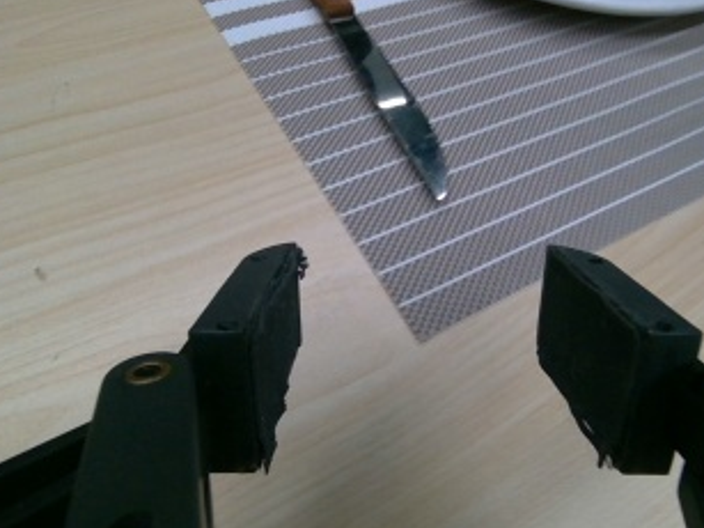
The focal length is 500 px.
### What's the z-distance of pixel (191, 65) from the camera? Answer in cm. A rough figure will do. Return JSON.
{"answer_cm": 21}

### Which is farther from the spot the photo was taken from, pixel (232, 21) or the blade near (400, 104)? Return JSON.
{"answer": "pixel (232, 21)"}

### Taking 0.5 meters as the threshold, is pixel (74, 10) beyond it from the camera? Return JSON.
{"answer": false}

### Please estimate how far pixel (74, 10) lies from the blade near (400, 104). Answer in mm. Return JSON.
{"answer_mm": 153}

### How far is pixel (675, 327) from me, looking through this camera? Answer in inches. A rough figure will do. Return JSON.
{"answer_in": 3}

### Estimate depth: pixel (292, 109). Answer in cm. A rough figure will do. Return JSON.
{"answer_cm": 19}

